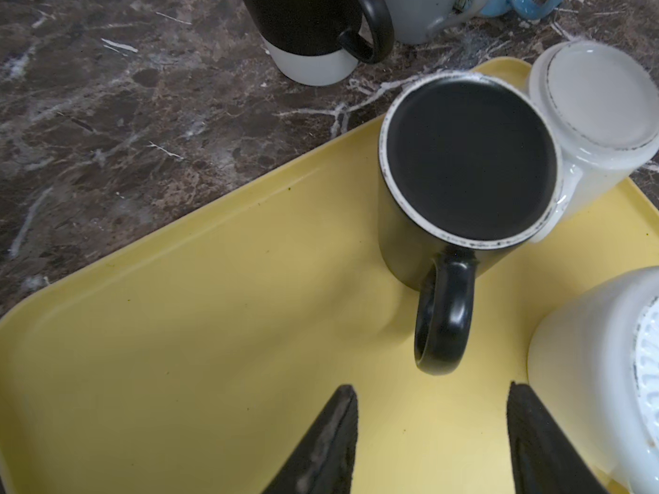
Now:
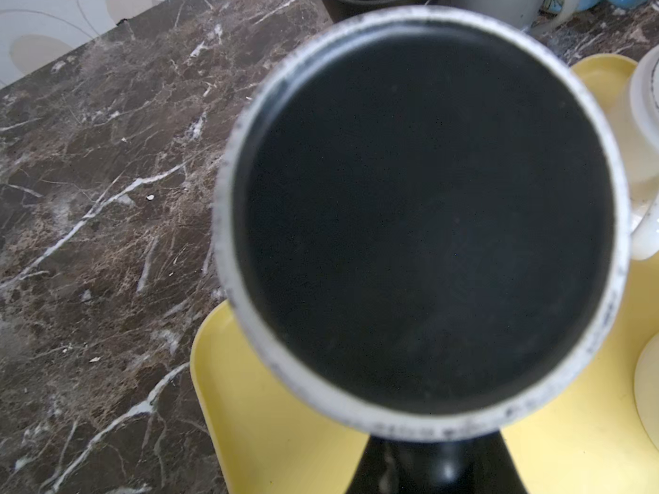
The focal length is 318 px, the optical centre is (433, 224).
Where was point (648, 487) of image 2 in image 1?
hidden
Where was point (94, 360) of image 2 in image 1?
out of view
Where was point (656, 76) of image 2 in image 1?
[551, 70]
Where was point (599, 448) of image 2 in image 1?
[494, 427]
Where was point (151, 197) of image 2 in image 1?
out of view
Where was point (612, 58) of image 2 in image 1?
[517, 62]
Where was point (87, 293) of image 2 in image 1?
out of view
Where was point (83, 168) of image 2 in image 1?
out of view
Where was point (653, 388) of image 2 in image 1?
[542, 362]
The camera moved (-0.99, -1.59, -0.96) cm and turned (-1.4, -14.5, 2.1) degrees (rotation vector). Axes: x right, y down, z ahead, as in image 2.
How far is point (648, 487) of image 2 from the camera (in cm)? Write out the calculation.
Same point in image 1: hidden, so can't triangulate
Depth by eye ≈ 17.6 cm
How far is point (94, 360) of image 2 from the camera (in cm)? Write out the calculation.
Same point in image 1: out of view, so can't triangulate
Depth by eye ≈ 23.3 cm
